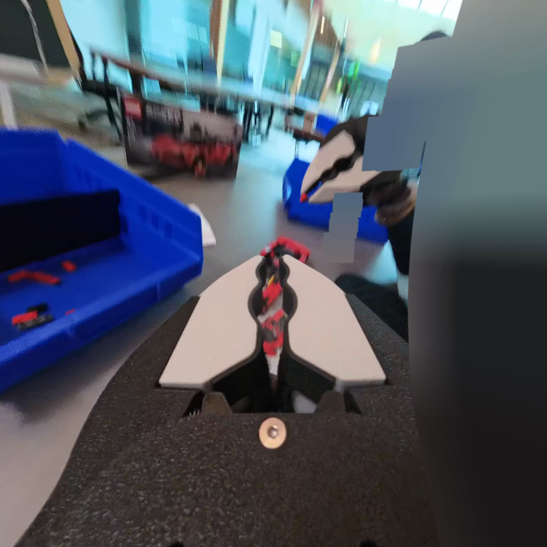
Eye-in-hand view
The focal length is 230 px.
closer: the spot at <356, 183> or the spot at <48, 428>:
spot at <48, 428>
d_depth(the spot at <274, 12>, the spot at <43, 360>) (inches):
151
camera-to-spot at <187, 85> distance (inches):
82
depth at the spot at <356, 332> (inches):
3
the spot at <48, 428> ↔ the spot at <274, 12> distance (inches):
239
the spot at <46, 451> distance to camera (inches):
6
